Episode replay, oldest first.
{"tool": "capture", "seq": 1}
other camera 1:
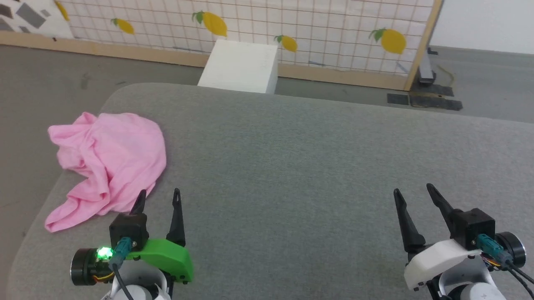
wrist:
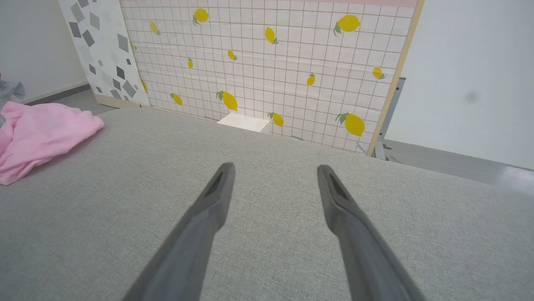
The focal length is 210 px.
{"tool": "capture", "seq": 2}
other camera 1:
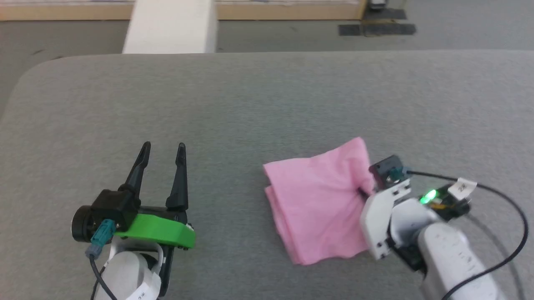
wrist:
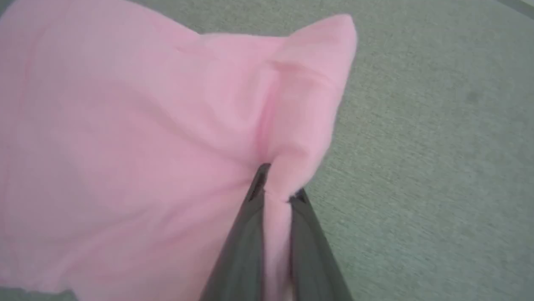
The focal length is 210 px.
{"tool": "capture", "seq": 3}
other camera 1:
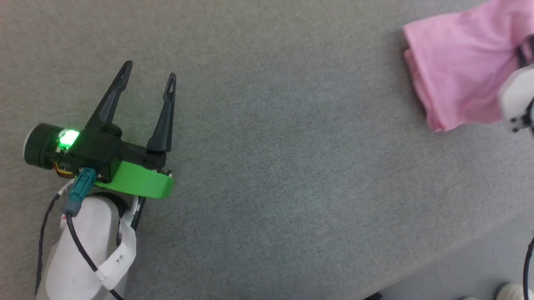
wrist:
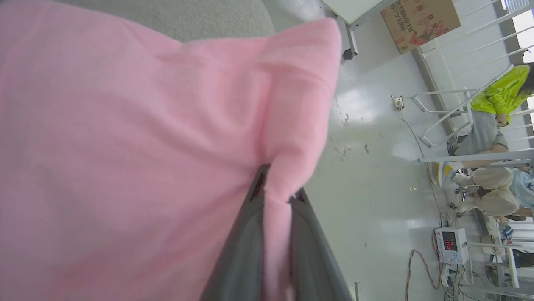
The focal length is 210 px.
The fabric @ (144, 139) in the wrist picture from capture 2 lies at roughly 11.5 centimeters from the camera.
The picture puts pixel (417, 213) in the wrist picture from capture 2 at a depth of 12.0 centimeters.
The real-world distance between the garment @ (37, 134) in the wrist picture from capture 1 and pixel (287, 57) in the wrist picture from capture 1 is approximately 75.5 centimeters.
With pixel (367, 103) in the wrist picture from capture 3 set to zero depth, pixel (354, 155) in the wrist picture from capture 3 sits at -20.0 centimeters.
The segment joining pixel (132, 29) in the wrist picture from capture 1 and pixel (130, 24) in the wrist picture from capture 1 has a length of 2.5 centimeters.
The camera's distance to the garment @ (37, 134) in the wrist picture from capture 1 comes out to 33.5 centimeters.
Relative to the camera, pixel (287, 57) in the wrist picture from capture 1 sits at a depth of 82.4 centimeters.
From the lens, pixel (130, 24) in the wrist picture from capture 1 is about 102.5 centimeters away.
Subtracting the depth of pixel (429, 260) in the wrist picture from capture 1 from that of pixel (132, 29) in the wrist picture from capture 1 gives 82.1 centimeters.
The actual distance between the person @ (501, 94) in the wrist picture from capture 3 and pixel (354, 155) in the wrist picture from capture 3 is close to 125.6 centimeters.
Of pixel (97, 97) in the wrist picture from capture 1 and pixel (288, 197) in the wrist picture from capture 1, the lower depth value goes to pixel (288, 197) in the wrist picture from capture 1.
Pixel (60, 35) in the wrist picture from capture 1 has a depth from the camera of 145.7 centimeters.
